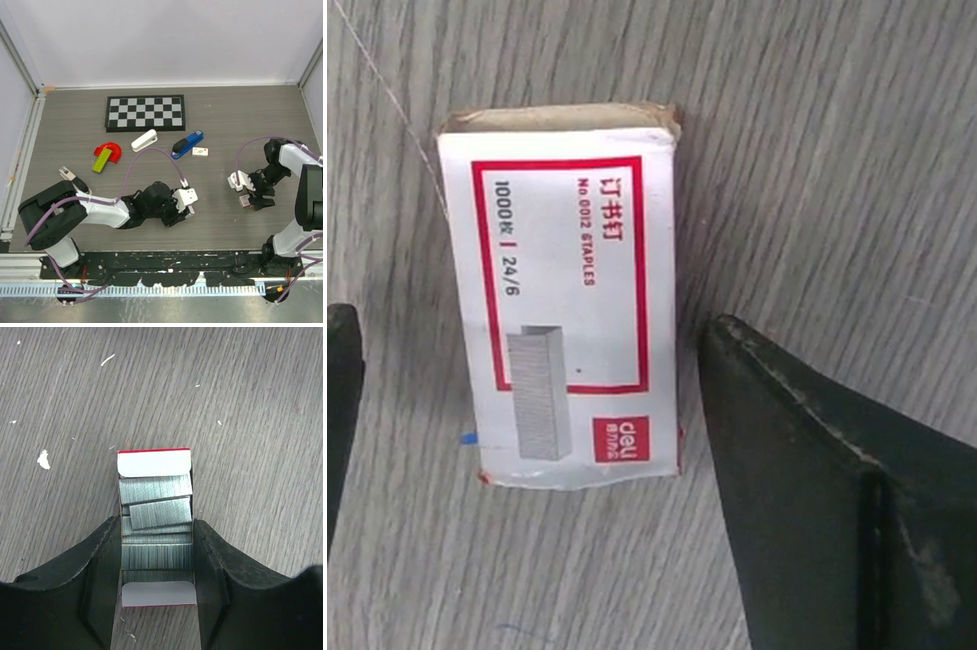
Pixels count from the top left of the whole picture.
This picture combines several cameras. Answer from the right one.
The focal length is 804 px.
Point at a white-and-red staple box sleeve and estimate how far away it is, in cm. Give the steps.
Location: (564, 260)
Endpoints: (460, 303), (674, 292)
Size in pixels = sqrt((674 - 460)^2 + (303 - 292)^2) = 214 px
Real size: about 3.6 cm
Depth = focal length * real size / size in pixels = 804 * 3.6 / 214 = 13.5 cm
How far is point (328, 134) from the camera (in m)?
0.14
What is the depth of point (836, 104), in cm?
13.1
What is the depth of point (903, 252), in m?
0.14
